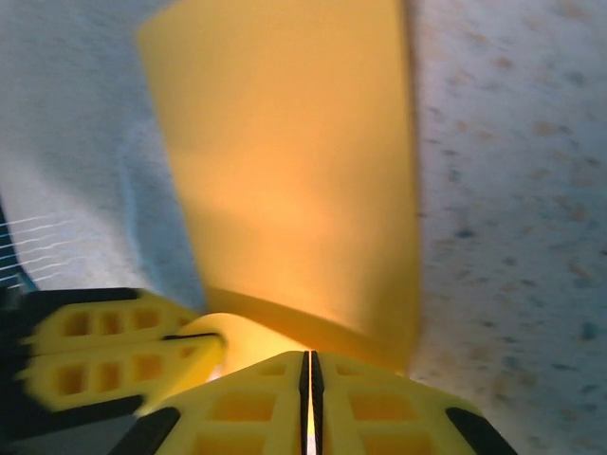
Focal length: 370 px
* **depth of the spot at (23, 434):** 4.1 inches
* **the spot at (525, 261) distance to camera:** 2.7 inches
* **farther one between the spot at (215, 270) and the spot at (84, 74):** the spot at (84, 74)
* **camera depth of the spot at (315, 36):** 3.4 inches
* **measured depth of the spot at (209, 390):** 2.7 inches
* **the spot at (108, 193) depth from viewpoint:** 8.3 inches
